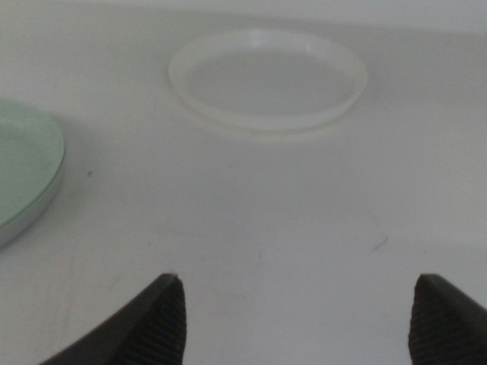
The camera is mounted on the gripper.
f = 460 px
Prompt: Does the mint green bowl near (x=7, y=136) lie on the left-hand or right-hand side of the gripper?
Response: left

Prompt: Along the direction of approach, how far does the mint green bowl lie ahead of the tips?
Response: 10.2 inches

